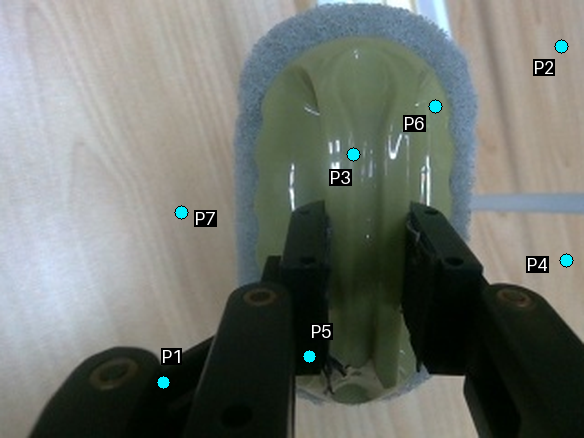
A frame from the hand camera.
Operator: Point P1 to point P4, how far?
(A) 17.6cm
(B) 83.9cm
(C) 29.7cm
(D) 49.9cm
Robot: C
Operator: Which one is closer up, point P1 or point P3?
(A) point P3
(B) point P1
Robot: B
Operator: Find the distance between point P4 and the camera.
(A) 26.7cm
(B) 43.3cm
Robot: A
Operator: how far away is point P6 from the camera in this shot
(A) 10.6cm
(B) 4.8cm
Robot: A
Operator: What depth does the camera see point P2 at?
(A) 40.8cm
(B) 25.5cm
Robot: B
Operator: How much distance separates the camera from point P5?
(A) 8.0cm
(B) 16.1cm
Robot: A
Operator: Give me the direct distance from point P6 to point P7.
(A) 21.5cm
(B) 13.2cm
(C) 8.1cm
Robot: B
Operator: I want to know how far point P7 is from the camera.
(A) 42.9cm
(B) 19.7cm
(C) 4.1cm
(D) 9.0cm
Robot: B
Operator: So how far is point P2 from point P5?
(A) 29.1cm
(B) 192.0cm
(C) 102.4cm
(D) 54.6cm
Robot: A
